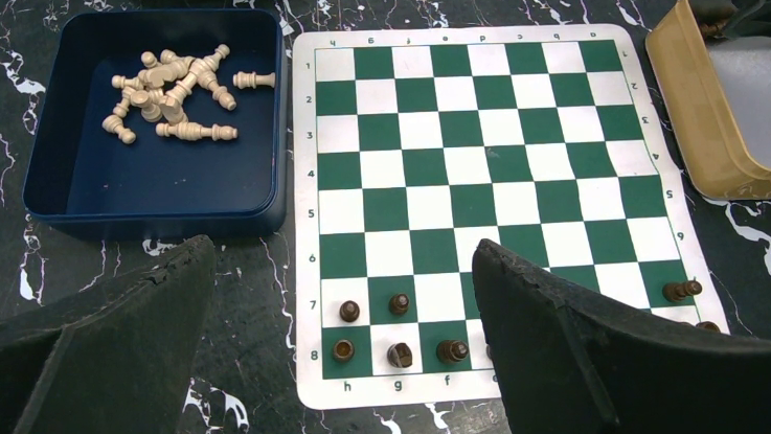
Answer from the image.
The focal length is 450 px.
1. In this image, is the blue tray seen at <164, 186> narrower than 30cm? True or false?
True.
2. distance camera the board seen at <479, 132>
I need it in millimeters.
Approx. 404mm.
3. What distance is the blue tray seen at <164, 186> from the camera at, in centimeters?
Approx. 38cm.
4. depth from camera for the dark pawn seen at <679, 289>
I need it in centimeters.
Approx. 35cm.
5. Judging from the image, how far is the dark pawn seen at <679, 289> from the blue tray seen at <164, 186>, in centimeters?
Approx. 42cm.
